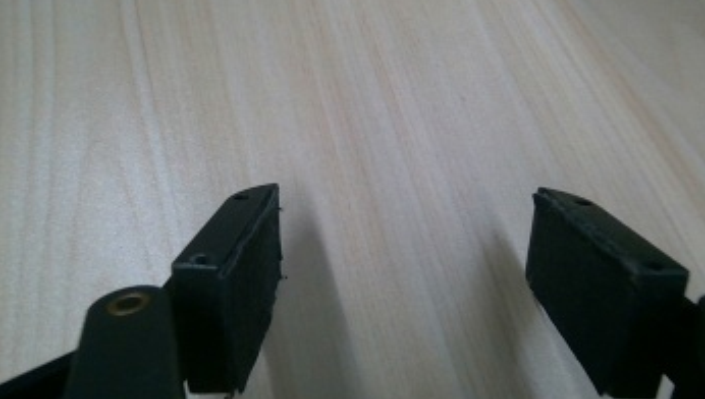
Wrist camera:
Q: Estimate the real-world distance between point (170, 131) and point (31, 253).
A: 4.4 cm
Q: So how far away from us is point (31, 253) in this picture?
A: 10.7 cm
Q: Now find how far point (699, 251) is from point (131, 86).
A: 15.9 cm
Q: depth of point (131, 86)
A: 12.5 cm
